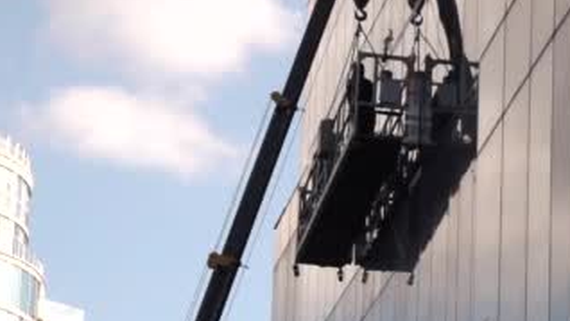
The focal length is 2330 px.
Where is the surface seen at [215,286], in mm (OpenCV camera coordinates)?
(-1584, 2880, 53405)

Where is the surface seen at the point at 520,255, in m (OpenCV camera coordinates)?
(3.41, 1.37, 33.61)

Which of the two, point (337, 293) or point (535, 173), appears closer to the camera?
point (535, 173)

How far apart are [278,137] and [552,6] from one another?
21.5 metres

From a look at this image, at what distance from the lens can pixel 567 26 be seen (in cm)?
3204

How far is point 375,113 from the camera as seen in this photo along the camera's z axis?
146 ft

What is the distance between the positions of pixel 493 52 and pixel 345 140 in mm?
8556

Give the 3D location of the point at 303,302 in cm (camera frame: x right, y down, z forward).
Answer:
(46, 347, 5704)

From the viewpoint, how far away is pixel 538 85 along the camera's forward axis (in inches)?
1319

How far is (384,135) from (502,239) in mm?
8862

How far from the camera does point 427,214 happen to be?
1640 inches

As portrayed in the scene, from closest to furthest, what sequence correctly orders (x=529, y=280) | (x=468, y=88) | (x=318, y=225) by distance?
(x=529, y=280)
(x=468, y=88)
(x=318, y=225)

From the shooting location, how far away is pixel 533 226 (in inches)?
1300

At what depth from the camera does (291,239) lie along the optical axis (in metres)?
58.4

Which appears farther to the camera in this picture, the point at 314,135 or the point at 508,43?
the point at 314,135

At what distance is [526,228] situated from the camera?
33.4 metres

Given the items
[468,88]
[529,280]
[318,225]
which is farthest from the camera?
[318,225]

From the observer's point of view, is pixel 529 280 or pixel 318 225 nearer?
pixel 529 280

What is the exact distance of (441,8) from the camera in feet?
136

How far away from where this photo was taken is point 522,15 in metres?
35.0

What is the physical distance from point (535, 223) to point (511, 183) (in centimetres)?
199

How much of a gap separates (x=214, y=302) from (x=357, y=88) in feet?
34.1

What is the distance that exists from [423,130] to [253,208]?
12486mm
